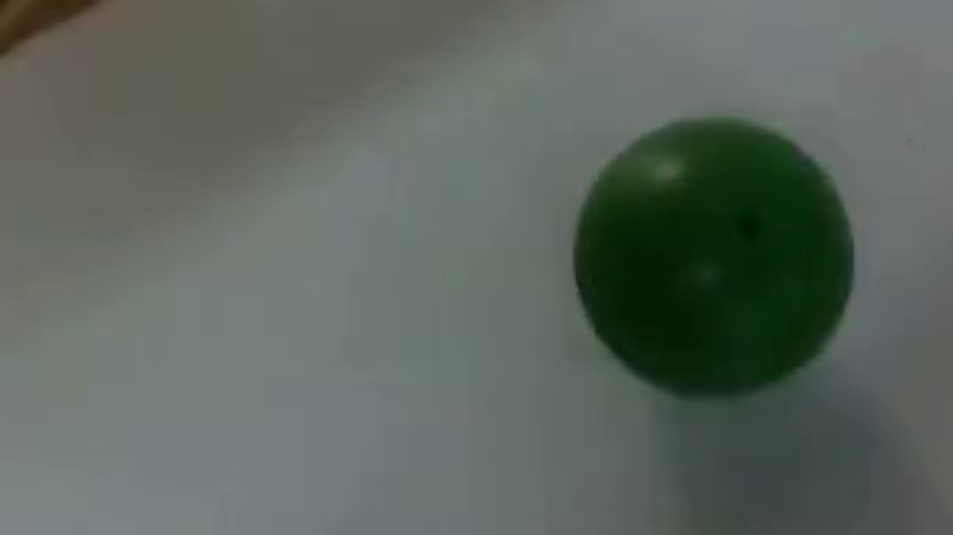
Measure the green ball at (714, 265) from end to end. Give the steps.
Real size ≈ 4.3 cm
Edge pixels: (714, 119), (714, 395)
Apparent size = 395 − 119 = 276 px
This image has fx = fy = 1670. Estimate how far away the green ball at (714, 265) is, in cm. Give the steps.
Depth = focal length × real size ÷ apparent size = 1670 × 4.3 ÷ 276 = 26.0 cm
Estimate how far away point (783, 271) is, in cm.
25.1
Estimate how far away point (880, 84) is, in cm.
30.1
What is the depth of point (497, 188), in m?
0.299
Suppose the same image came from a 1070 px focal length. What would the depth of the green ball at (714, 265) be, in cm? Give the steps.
Depth = focal length × real size ÷ apparent size = 1070 × 4.3 ÷ 276 = 16.7 cm
